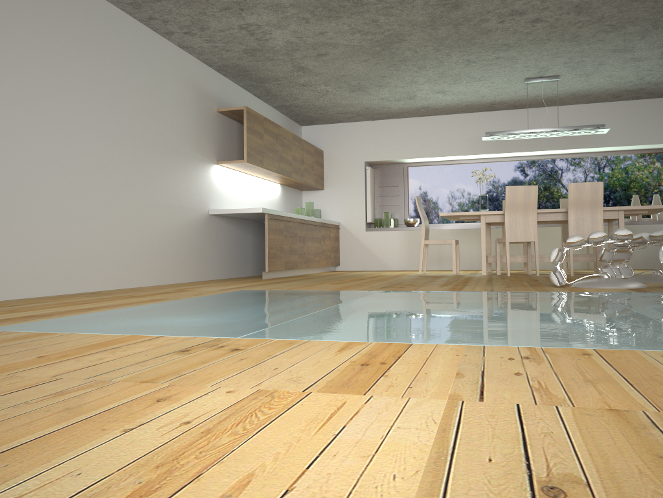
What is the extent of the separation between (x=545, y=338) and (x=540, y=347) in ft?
0.61

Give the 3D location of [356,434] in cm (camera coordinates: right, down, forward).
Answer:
(4, 31, 88)

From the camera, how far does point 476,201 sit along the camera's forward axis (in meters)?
9.32

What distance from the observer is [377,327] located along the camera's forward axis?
2136 millimetres

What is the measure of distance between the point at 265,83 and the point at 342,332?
5.79 m

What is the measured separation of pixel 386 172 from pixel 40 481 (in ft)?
30.0

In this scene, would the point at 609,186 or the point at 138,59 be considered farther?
the point at 609,186

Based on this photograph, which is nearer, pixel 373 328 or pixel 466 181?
pixel 373 328

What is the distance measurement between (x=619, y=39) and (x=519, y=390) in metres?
5.92

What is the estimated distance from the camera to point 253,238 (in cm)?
770

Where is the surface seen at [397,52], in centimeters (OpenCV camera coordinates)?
(72, -194, 622)

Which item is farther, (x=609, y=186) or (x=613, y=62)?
(x=609, y=186)

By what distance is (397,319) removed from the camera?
2.40 m

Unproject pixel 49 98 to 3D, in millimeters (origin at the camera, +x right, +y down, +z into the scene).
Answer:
(-2073, -975, 4219)

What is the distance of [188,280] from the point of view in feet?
19.8

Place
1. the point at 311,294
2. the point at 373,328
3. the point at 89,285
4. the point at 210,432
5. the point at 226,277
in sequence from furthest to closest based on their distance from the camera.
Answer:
the point at 226,277 > the point at 89,285 > the point at 311,294 > the point at 373,328 > the point at 210,432

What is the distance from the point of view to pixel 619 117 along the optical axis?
838cm

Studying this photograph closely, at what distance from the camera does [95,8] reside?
4.73 metres

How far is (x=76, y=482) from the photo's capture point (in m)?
0.71

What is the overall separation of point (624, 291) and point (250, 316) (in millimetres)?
2642

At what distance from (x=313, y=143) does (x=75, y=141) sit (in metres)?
5.53

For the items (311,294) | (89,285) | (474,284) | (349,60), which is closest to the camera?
(311,294)

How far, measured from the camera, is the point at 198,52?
6.13 meters
